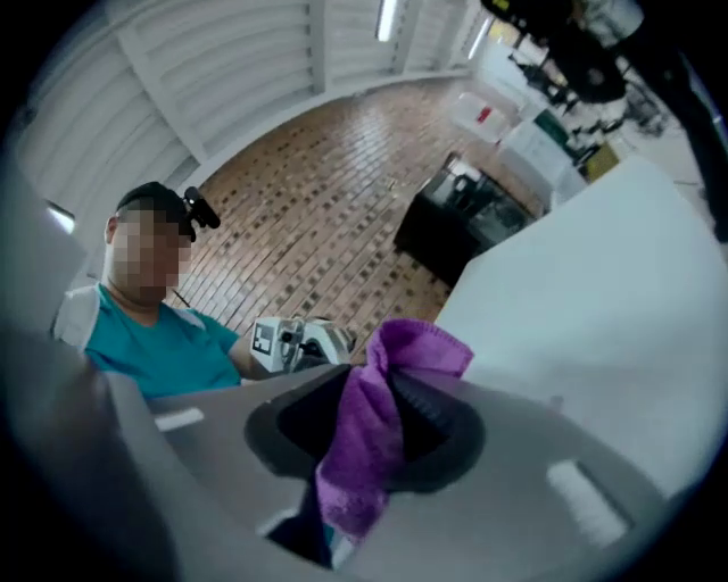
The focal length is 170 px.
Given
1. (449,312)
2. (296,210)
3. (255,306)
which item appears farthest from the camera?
(296,210)

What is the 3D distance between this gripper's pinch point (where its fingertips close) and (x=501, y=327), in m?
0.297

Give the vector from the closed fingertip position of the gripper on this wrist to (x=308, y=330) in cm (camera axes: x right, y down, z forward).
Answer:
(-8.5, 2.1, 15.8)

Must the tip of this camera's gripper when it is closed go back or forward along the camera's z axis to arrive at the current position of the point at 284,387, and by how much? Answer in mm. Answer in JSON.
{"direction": "back", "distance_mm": 44}

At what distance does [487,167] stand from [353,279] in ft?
5.193

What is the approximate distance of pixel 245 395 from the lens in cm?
5.2

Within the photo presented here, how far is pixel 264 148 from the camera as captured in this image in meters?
0.986

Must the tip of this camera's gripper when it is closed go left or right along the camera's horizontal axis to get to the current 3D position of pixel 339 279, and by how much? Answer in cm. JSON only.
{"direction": "left", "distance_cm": 12.4}

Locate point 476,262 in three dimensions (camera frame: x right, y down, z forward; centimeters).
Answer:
(38.0, -7.8, 53.2)

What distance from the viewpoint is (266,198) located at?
2.949 ft

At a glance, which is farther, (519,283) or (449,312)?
(449,312)

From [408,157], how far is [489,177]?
731 mm

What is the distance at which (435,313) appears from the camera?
856mm

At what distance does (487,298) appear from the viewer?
355 mm

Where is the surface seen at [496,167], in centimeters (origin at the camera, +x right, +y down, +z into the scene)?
(123.8, -110.9, 120.3)

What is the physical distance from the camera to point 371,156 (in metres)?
1.042

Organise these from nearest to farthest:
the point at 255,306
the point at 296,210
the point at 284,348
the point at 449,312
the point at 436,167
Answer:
the point at 284,348, the point at 449,312, the point at 255,306, the point at 296,210, the point at 436,167

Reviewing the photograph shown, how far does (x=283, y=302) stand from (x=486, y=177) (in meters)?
1.084

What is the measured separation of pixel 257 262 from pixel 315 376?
93.7cm

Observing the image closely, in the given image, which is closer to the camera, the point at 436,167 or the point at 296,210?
the point at 296,210

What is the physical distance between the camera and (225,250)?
2.673 ft

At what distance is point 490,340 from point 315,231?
0.885 m

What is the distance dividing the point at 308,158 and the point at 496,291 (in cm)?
129.3

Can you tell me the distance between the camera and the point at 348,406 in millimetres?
96

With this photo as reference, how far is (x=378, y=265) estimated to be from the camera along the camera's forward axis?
2.880 feet

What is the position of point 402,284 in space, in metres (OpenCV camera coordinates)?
(0.186, 0.001, 0.869)
